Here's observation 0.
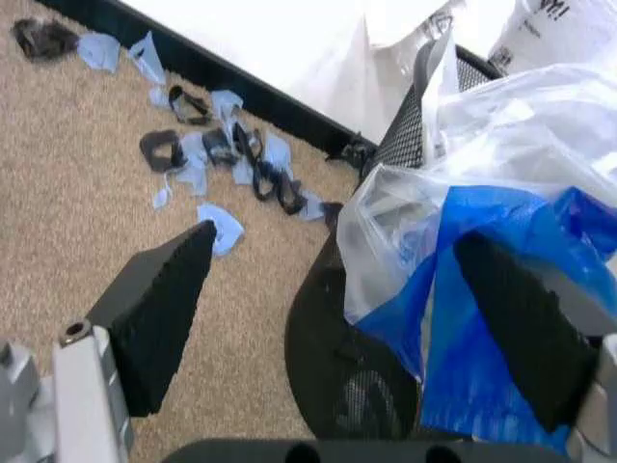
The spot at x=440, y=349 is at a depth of 13 cm.
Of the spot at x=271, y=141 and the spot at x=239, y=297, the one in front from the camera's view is the spot at x=239, y=297.
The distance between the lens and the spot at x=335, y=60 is 49 cm.
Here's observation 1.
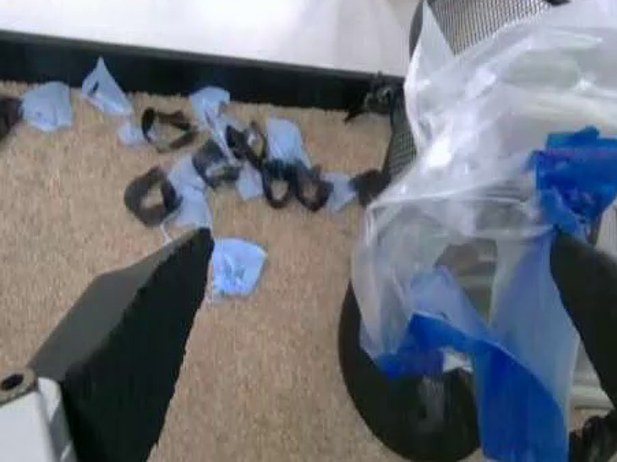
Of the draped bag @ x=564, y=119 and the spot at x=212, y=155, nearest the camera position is the draped bag @ x=564, y=119.
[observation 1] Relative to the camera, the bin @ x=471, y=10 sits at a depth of 34 cm.
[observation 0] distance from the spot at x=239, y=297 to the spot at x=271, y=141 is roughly 22 cm
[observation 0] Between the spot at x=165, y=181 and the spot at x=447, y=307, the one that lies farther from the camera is the spot at x=165, y=181.
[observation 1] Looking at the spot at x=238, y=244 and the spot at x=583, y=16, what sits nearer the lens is the spot at x=583, y=16.
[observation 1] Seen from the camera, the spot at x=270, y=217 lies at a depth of 54 cm.
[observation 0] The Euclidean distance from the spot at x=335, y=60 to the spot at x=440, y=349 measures 44 cm.
